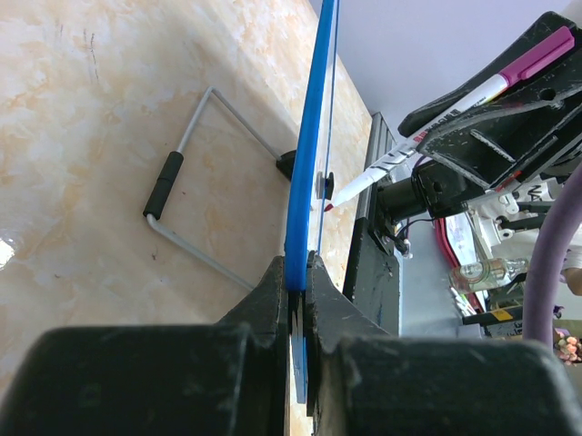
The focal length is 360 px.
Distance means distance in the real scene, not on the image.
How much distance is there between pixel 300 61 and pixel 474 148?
36.3 cm

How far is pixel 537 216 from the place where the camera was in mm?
1426

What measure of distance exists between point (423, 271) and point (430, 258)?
0.309ft

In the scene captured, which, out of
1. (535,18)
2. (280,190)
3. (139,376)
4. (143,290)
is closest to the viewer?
(139,376)

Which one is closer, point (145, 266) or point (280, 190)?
point (145, 266)

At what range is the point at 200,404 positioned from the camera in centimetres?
3.0

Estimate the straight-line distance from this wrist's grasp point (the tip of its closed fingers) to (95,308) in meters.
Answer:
0.107

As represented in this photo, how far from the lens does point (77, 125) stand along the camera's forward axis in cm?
19.7

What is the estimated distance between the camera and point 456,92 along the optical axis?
0.698ft

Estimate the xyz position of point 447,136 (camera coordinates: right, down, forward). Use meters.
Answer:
(0.087, -0.047, 0.202)

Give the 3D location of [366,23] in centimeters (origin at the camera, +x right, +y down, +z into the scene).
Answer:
(14.1, -38.7, 69.6)

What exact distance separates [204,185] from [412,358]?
251 millimetres

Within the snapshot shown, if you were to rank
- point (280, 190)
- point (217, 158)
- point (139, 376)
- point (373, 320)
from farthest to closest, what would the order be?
1. point (373, 320)
2. point (280, 190)
3. point (217, 158)
4. point (139, 376)

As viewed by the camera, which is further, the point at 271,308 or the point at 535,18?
the point at 535,18

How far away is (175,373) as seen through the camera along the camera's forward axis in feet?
0.105

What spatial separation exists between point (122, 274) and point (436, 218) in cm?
45.9

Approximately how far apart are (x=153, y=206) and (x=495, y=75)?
0.217 metres

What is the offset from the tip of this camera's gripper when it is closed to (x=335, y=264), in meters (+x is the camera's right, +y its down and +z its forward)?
(0.044, 0.033, 0.256)

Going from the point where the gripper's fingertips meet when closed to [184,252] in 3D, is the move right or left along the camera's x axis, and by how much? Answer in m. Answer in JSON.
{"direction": "left", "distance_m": 0.074}

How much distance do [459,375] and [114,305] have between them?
0.622 ft

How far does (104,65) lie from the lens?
0.225 meters

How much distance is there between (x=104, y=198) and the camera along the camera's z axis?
197 millimetres

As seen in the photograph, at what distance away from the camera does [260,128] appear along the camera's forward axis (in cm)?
36.3

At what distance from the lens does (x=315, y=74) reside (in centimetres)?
12.8

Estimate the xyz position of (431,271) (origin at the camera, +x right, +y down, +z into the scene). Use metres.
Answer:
(0.286, 0.111, 0.746)

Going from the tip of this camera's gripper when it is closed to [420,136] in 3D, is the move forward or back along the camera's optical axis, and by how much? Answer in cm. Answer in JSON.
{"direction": "forward", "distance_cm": 5.8}

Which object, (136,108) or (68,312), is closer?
(68,312)
